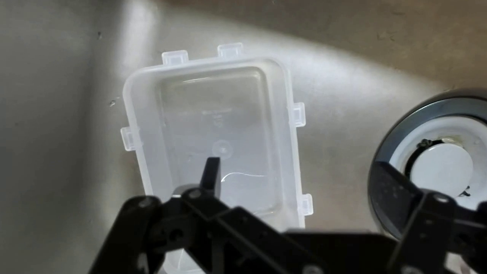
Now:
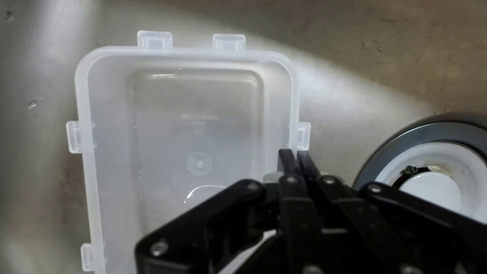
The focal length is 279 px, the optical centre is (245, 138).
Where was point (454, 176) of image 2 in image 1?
[466, 147]
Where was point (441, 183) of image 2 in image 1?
[454, 153]
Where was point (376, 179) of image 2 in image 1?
[394, 152]
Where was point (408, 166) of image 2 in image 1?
[424, 140]
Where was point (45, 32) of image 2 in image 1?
[121, 45]
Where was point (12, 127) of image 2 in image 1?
[99, 122]
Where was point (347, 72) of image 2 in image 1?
[365, 60]
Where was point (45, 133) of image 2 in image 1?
[121, 125]
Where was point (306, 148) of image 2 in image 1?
moved
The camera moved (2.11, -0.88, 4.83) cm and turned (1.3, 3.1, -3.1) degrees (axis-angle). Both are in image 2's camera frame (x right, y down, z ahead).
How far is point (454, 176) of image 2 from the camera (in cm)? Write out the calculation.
Match in image 1: (466, 147)
Lens distortion: small
Without the rotation = (466, 147) rotated by (-1.3, -3.1, 3.1) degrees = (442, 164)
Parallax in x = 442 - 454 = -12 px
Pixels from centre = 442 - 245 = 197 px
Depth = (focal length × move right - pixels from centre × move ahead) / parallax = (279 × 2.11 - 197 × 4.83) / (-12) = (588.69 - 951.51) / (-12) = -362.82 / (-12) = 30.2 cm
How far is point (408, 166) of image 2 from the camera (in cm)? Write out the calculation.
Match in image 1: (424, 140)
Lens distortion: small
Without the rotation = (424, 140) rotated by (-1.3, -3.1, 3.1) degrees = (403, 155)
Parallax in y = 155 - 166 = -11 px
Pixels from centre = 155 - 138 = 17 px
Depth = (focal length × move down - pixels from centre × move ahead) / parallax = (279 × (-0.88) - 17 × 4.83) / (-11) = (-245.52 - 82.11) / (-11) = -327.63 / (-11) = 29.8 cm
